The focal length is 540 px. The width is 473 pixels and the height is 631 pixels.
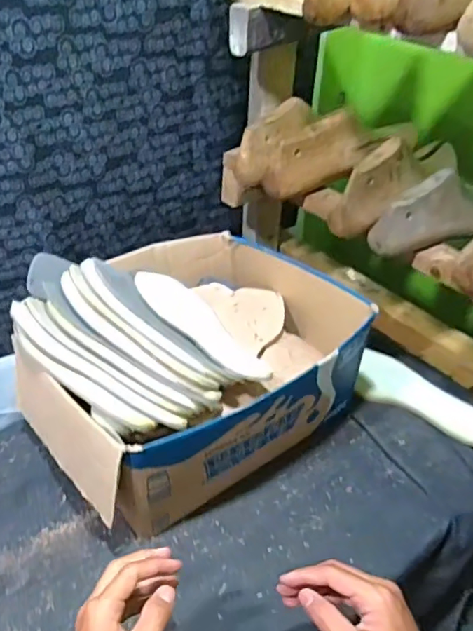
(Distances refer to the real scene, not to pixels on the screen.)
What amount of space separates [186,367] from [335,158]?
1.185 feet

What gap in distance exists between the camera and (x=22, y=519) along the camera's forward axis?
0.623 metres

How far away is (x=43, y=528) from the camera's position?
621 millimetres

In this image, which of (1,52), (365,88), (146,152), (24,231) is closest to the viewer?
(1,52)

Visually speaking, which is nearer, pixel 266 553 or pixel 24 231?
pixel 266 553

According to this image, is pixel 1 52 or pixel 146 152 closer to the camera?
pixel 1 52

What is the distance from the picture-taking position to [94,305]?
619mm

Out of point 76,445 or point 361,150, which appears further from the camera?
point 361,150

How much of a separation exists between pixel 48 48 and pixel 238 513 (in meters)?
0.615

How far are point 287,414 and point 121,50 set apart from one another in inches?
20.92

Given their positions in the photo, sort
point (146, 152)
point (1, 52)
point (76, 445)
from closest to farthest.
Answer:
1. point (76, 445)
2. point (1, 52)
3. point (146, 152)

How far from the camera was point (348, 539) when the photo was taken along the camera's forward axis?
619 millimetres

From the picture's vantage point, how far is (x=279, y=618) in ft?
1.754

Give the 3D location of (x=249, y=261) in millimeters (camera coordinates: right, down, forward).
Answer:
(11, -70, 800)

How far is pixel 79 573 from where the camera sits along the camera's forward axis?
54.8 cm

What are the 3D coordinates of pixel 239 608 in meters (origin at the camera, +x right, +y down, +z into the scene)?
(0.002, 0.310, 0.542)

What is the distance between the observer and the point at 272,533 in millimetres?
616

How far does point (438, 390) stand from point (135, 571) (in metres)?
0.521

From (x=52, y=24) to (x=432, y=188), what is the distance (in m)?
0.484

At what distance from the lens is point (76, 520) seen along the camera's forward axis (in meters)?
0.636

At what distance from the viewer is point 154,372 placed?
22.62 inches

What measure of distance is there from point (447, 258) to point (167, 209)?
1.504 feet

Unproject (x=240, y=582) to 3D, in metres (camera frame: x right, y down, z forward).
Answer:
(0.002, 0.293, 0.563)
